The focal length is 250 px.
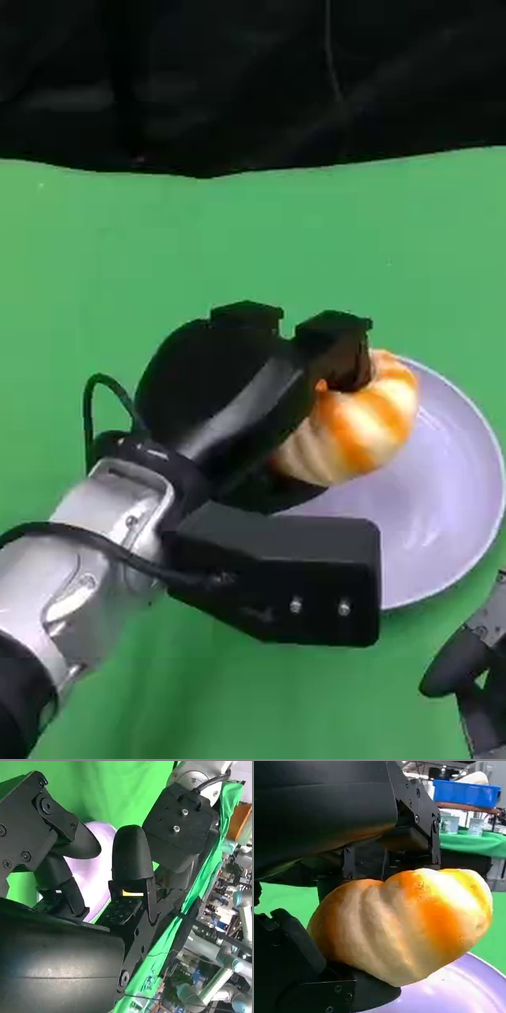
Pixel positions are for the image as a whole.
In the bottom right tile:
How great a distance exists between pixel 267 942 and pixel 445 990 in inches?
7.26

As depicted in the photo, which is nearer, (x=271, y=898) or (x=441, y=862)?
(x=271, y=898)

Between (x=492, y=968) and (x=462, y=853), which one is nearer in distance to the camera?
(x=492, y=968)

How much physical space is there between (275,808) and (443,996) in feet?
0.676

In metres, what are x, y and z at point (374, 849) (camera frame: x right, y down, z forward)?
(-0.015, -0.114, 0.778)

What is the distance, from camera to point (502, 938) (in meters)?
0.332

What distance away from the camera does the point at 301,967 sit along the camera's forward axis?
8.4 cm

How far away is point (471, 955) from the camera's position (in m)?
0.233

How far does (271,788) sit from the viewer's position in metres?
0.061

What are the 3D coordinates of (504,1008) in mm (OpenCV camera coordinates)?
(101, 99, 188)

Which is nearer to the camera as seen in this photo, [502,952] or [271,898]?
[502,952]

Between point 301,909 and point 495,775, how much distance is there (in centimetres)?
121.3

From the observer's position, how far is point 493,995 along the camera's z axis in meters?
0.202

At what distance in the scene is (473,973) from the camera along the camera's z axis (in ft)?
0.738

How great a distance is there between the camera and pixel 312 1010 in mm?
88

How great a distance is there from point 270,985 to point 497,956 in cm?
27.6

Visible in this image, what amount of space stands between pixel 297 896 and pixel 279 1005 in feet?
1.279

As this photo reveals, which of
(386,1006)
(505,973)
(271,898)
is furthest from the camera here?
(271,898)

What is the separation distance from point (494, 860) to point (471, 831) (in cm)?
12.4

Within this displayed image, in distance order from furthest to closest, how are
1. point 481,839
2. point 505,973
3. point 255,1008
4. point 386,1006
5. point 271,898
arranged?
point 481,839
point 271,898
point 505,973
point 386,1006
point 255,1008

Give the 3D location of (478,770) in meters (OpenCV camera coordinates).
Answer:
(0.537, -0.637, 1.325)

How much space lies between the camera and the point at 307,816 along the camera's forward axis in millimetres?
64

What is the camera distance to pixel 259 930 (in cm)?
7.8
